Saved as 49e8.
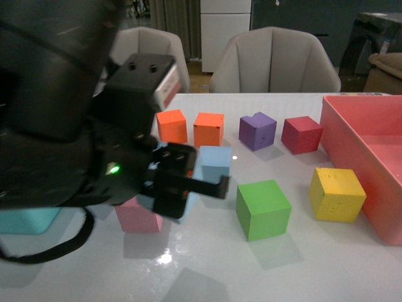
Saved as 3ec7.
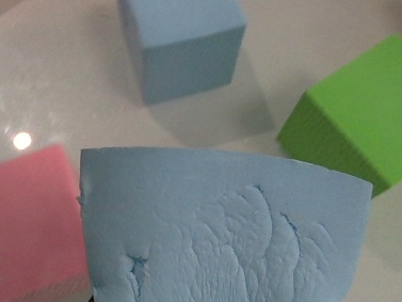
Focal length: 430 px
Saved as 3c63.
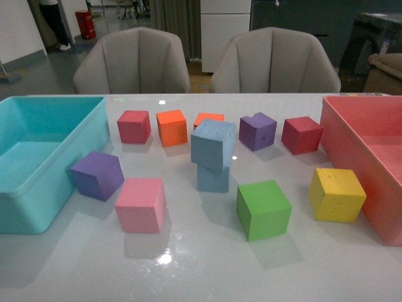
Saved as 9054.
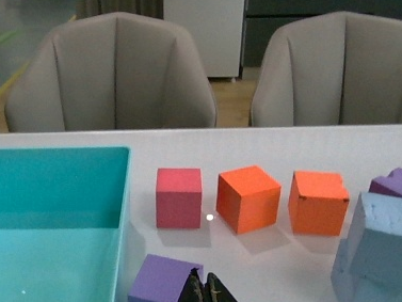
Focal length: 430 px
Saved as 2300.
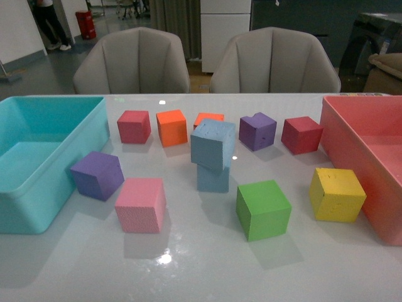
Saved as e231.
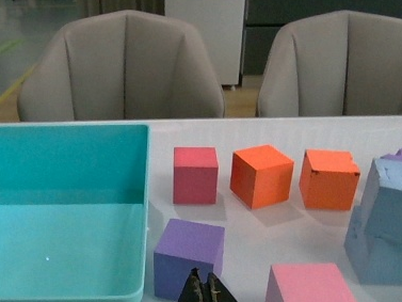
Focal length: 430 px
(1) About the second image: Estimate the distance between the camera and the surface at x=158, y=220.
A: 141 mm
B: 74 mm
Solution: B: 74 mm
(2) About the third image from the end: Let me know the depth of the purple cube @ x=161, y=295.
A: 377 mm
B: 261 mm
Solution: A: 377 mm
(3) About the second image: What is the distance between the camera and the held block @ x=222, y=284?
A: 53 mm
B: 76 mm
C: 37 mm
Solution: B: 76 mm
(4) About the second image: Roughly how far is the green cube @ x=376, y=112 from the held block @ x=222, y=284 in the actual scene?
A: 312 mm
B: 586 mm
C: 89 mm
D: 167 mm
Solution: D: 167 mm
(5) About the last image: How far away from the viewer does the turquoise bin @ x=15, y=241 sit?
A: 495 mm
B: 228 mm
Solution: A: 495 mm
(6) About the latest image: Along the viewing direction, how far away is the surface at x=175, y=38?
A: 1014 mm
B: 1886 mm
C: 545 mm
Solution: A: 1014 mm
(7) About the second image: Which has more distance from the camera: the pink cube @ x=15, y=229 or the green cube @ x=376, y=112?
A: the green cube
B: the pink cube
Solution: A: the green cube
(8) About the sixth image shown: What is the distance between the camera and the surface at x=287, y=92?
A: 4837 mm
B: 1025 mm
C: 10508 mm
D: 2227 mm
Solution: B: 1025 mm
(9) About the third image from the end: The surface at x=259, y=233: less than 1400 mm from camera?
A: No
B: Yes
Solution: B: Yes
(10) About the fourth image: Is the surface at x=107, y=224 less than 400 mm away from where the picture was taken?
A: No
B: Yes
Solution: A: No
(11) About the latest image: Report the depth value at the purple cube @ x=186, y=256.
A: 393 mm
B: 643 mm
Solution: A: 393 mm
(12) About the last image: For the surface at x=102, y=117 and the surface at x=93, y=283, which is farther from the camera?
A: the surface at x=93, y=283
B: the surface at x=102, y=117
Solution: B: the surface at x=102, y=117
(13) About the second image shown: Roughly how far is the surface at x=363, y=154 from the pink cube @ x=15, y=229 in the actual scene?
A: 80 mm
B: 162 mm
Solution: B: 162 mm
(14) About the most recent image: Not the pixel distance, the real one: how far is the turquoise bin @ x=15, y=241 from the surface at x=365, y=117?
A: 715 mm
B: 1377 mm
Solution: A: 715 mm
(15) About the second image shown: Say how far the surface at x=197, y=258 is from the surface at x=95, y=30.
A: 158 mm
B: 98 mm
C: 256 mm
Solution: C: 256 mm
